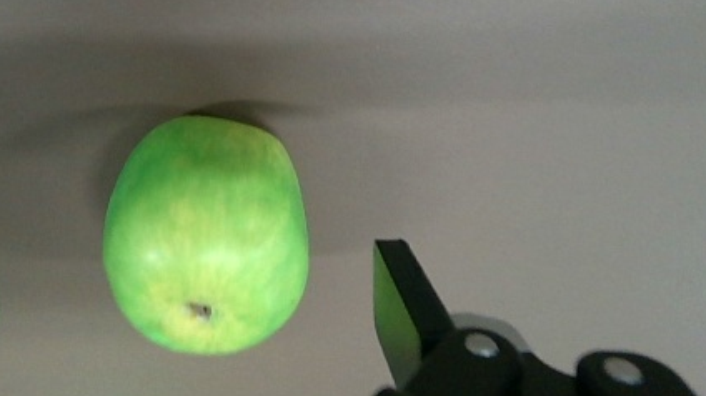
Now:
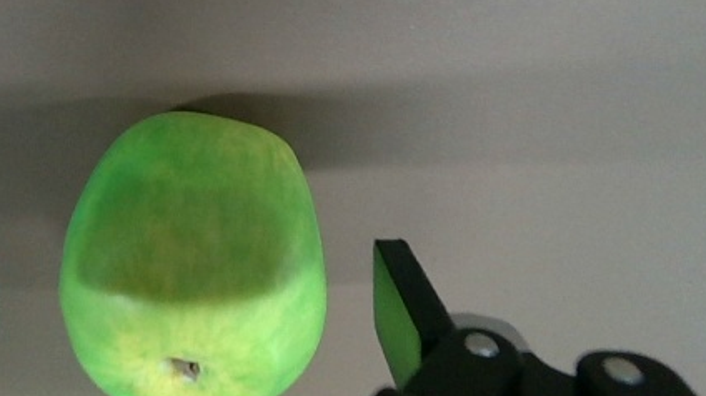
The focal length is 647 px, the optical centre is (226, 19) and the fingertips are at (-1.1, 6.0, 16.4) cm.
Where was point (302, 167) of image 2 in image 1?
[291, 156]
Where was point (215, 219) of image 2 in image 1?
[222, 199]
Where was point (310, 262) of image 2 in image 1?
[296, 231]
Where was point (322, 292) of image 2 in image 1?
[305, 255]
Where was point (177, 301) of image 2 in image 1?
[194, 260]
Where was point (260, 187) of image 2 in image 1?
[256, 175]
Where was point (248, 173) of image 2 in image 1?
[247, 165]
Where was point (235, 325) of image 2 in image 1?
[238, 276]
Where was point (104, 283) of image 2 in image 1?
[139, 246]
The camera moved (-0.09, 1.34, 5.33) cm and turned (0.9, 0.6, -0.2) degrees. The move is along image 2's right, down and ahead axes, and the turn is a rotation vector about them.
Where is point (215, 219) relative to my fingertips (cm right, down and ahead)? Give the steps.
In image 1: (222, 199)
Lens distortion: small
With the camera's turn undone = (222, 199) rotated by (-0.9, -0.6, 0.2) degrees = (215, 210)
Parallax in y = 210 - 219 = -9 px, too small to triangulate
Depth by eye: about 16.5 cm
Right of the camera = (x - centre x) * depth / focal length = (215 - 226) * 16.5 / 647 = -0.3 cm
Down from the camera = (y - centre y) * depth / focal length = (219 - 19) * 16.5 / 647 = 5.1 cm
From the fingertips = (right, down, depth) - fingertips = (-0.3, 5.1, 16.5) - (-1.1, 6.0, 16.4) = (0.8, -0.9, 0.1) cm
If I closed now, would that point be between the fingertips? yes
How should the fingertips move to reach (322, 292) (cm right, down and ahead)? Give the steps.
In image 1: (305, 255)
Lens distortion: small
With the camera's turn undone = (305, 255) rotated by (-0.9, -0.6, 0.2) degrees = (298, 267)
Parallax in y = 267 - 292 = -25 px
Pixels from centre = 267 - 19 = 248 px
Depth = (focal length * move down - pixels from centre * move ahead) / parallax = (647 * 1.34 - 248 * 5.33) / (-25) = (866.98 - 1321.84) / (-25) = -454.86 / (-25) = 18.2 cm
Right of the camera = (x - centre x) * depth / focal length = (322 - 226) * 18.2 / 647 = 2.7 cm
Down from the camera = (y - centre y) * depth / focal length = (292 - 19) * 18.2 / 647 = 7.7 cm
From the fingertips = (right, down, depth) - fingertips = (2.7, 7.7, 18.2) - (-1.1, 6.0, 16.4) = (3.8, 1.7, 1.8) cm
If I closed now, would that point be between the fingertips? no
